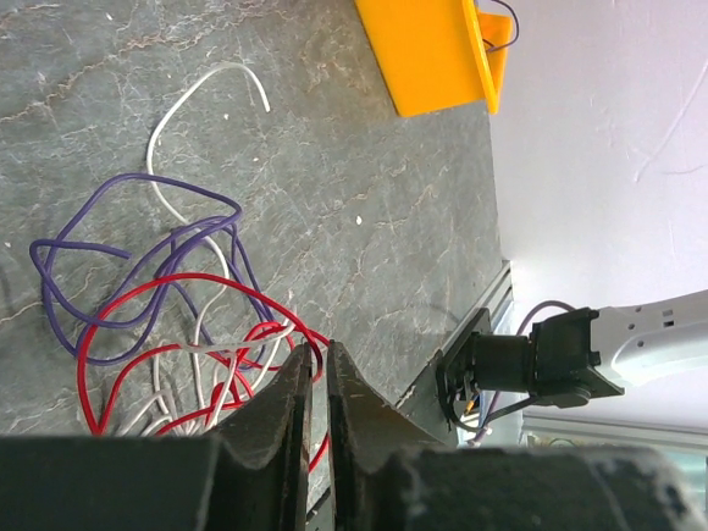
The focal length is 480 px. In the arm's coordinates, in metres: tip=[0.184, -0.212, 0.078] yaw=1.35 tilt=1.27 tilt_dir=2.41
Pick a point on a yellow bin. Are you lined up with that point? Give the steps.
Yellow bin: at (435, 61)
Spot straight below the gripper: (163, 356)
Gap right in the picture ≈ 0.188 m
Gap up in the picture ≈ 0.207 m
Picture right, in the arm's axes = (cos(yaw), sin(yaw)) = (cos(1.35), sin(1.35)) = (0.219, 0.976)
Picture up, in the arm's axes = (-sin(yaw), cos(yaw)) = (-0.976, 0.219)
Move = gap right × picture right + gap up × picture up = 0.188 × (0.219, 0.976) + 0.207 × (-0.976, 0.219) = (-0.161, 0.229) m
Target = tip + move = (0.184, -0.212) + (-0.161, 0.229) = (0.023, 0.017) m
Distance to move = √((-0.161)² + 0.229²) = 0.280 m
Lined up (within 0.02 m)? 0.280 ≥ 0.02, so no
